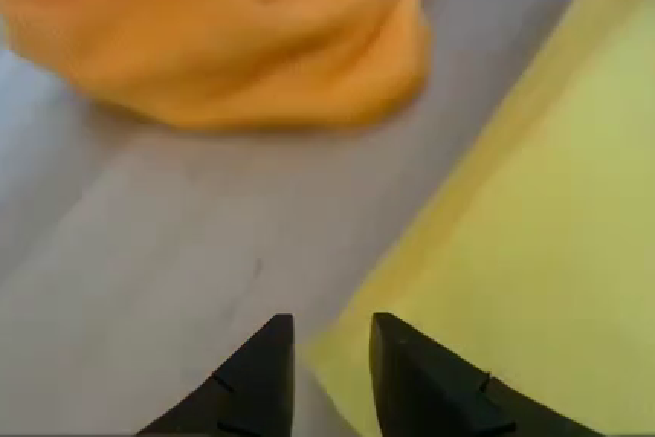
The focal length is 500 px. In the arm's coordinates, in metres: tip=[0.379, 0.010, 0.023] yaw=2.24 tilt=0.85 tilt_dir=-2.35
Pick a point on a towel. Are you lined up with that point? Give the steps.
Towel: pixel (327, 356)
Where the gripper would land, going straight down: (334, 377)
Gap right in the image: about -0.002 m
Gap up in the image: about 0.005 m
Image right, in the arm's axes = (cos(yaw), sin(yaw)) = (cos(2.24), sin(2.24)) = (-0.620, 0.784)
Image up, in the arm's axes = (-sin(yaw), cos(yaw)) = (-0.784, -0.620)
Move = gap right * image right + gap up * image up = -0.002 * (-0.620, 0.784) + 0.005 * (-0.784, -0.620) = (-0.003, -0.005) m
Goal = tip + move = (0.379, 0.010) + (-0.003, -0.005) = (0.376, 0.005) m
Distance to move = sqrt((-0.003)^2 + (-0.005)^2) = 0.006 m
Lined up (within 0.02 m)? 0.006 < 0.02, so yes
